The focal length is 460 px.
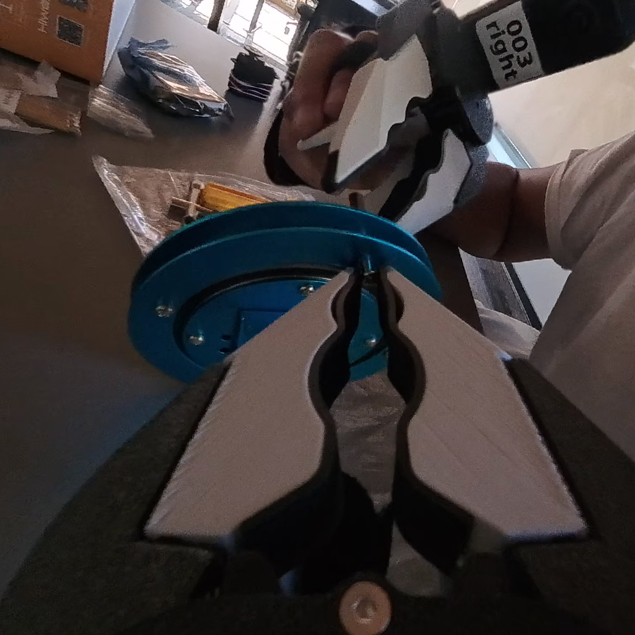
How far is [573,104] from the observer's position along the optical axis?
291.0 cm

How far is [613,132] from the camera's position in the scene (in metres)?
2.481

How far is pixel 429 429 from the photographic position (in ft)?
0.254

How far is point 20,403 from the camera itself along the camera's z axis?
7.33 inches

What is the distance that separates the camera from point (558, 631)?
4.7cm

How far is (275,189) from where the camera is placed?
1.299ft

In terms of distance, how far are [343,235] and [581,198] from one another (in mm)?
338

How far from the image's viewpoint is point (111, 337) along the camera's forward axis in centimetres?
22.3

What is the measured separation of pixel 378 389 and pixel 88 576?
0.222 metres

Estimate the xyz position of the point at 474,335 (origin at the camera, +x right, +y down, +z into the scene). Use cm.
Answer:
(3.6, 0.4, 9.9)

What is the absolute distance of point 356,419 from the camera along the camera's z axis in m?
0.249

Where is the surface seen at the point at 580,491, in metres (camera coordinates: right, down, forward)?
(0.040, 0.026, 0.064)

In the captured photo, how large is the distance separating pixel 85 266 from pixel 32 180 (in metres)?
0.070

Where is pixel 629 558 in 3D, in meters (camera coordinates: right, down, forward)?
(0.042, 0.032, 0.056)

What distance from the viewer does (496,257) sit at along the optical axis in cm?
49.0
